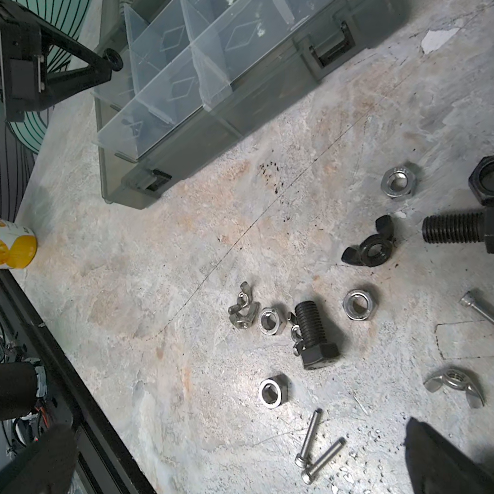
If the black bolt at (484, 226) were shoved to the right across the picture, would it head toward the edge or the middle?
The edge.
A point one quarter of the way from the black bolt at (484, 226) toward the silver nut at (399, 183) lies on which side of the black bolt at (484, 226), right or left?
Left.
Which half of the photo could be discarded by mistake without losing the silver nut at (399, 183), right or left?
Left.
